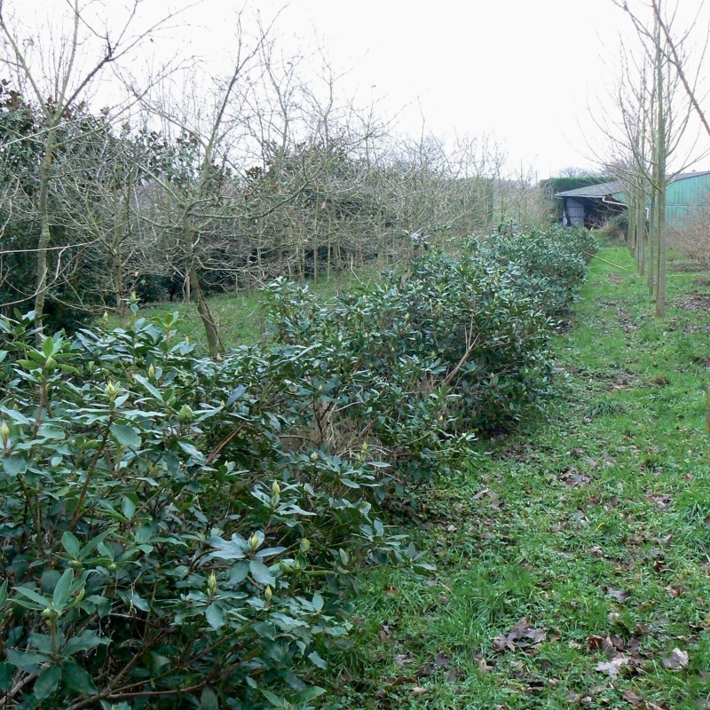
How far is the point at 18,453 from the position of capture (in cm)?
184

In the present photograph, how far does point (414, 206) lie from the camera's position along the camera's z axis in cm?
1227

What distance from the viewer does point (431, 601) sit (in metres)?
3.82

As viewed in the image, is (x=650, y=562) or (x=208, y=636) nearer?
(x=208, y=636)

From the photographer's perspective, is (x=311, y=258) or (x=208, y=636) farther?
(x=311, y=258)

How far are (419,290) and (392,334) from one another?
106 cm

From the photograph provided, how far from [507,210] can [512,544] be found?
64.5ft

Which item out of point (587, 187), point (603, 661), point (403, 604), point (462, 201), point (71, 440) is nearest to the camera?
point (71, 440)

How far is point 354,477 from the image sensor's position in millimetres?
3254

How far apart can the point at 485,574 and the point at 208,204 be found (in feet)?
14.7

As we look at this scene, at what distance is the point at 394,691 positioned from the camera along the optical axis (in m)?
3.10

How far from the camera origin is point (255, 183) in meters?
6.81

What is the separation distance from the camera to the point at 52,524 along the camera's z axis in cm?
220

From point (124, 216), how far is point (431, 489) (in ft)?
12.5

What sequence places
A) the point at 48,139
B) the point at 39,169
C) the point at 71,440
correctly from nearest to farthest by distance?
the point at 71,440 < the point at 48,139 < the point at 39,169

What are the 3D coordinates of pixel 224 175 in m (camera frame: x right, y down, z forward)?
(-1.42, -1.95, 7.21)

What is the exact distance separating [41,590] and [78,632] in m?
0.21

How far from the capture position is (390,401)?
4.56 meters

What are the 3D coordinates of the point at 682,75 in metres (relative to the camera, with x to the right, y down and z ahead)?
(1.66, -1.42, 3.38)

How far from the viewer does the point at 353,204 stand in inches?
504

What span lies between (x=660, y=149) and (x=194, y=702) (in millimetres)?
12142

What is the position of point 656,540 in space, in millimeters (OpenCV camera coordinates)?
(1918, 1178, 4234)

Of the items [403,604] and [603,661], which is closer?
[603,661]
